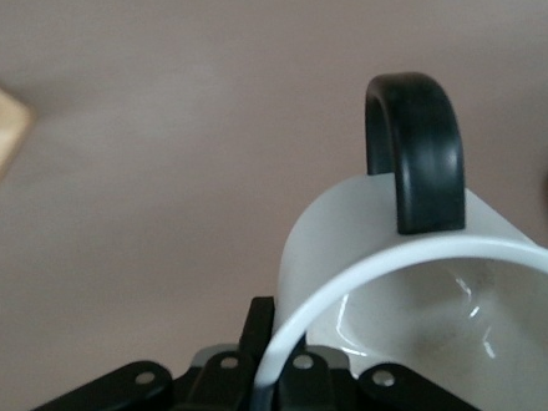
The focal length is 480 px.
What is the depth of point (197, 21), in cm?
45.6
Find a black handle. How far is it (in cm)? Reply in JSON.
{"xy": [416, 156], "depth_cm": 11.1}
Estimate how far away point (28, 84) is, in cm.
47.0
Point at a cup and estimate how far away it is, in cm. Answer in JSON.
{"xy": [335, 254], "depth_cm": 12.3}
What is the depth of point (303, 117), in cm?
46.7
